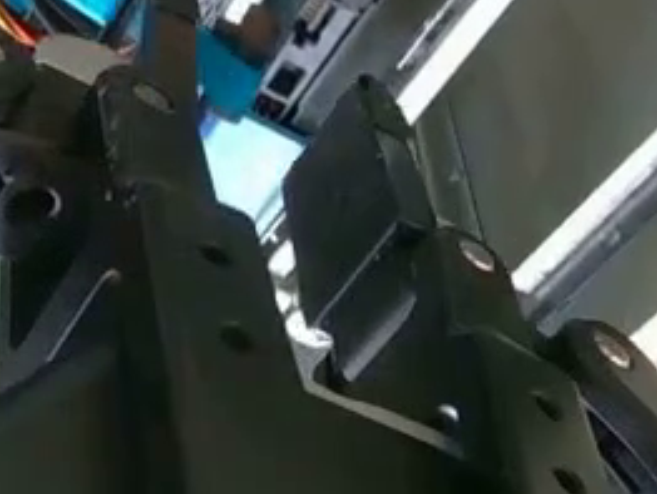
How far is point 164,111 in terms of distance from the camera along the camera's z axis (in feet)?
0.38

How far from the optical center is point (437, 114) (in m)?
0.34

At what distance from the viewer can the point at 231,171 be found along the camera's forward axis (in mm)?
209

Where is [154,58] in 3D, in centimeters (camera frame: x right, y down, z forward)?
(-2.3, -2.4, 12.7)

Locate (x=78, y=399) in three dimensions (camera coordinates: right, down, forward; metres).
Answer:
(-0.020, 0.012, 0.080)

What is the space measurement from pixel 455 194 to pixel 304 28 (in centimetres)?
12.0

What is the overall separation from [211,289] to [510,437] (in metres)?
0.03

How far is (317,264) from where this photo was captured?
0.14m

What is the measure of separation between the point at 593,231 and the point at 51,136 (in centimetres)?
13.1

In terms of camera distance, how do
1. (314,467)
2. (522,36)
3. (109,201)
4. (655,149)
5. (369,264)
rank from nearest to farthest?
(314,467) → (109,201) → (369,264) → (655,149) → (522,36)

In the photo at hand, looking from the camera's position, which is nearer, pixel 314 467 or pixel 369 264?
pixel 314 467

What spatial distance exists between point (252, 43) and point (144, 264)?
0.12 meters

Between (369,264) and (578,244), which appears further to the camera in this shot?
(578,244)

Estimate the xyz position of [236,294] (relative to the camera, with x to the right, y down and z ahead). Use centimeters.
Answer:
(-0.8, 0.4, 9.1)

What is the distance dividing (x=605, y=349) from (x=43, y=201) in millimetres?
69

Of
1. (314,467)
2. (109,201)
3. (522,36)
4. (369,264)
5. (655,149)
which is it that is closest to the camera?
(314,467)

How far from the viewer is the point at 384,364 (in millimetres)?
121

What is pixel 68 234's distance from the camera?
10.8 centimetres

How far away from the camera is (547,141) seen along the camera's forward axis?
275mm

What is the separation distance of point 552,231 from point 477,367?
115 millimetres

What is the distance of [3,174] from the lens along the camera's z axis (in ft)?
0.35

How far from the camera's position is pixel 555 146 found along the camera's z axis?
27.0 centimetres
